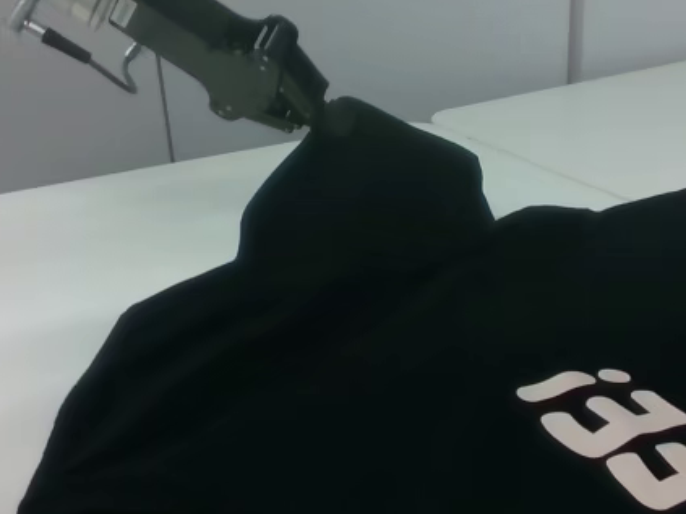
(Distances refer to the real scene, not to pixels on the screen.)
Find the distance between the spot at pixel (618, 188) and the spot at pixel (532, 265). Roughly 155 mm
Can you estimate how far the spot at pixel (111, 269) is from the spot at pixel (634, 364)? Roughly 314 mm
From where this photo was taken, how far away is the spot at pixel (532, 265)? Roughly 542 mm
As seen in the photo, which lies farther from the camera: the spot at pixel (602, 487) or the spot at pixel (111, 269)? The spot at pixel (111, 269)
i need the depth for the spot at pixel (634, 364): Roughly 442 mm
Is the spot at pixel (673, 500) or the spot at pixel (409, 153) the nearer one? The spot at pixel (673, 500)
